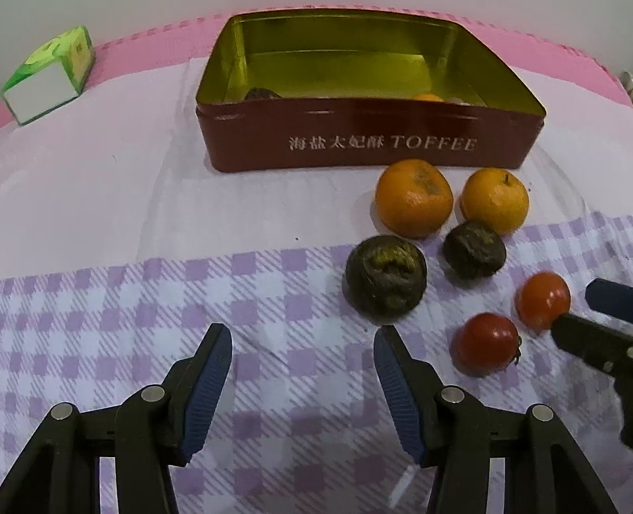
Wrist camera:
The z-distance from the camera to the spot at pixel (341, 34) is 272mm.
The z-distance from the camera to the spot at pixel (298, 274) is 163mm.
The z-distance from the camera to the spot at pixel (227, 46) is 233mm.
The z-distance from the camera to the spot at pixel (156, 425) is 66mm.
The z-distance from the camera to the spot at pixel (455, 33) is 258mm.
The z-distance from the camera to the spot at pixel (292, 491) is 112mm.
